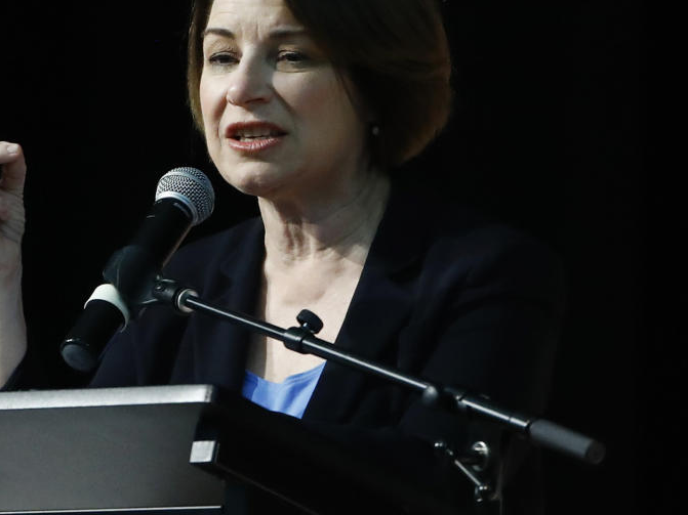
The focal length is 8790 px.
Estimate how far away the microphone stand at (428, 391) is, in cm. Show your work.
Edge pixels: (150, 291), (603, 457)
True size parallel to the image plane ≈ 36.9 cm
Size in pixels = √((603 - 150)² + (457 - 291)²) = 482 px
Depth = focal length × true size / size in pixels = 8790 × 36.9 / 482 = 672.9 cm
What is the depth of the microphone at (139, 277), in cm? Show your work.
Edge pixels: (202, 171), (71, 368)
True size parallel to the image plane ≈ 18.4 cm
Size in pixels = √((202 - 71)² + (368 - 171)²) = 237 px
Depth = focal length × true size / size in pixels = 8790 × 18.4 / 237 = 682.4 cm
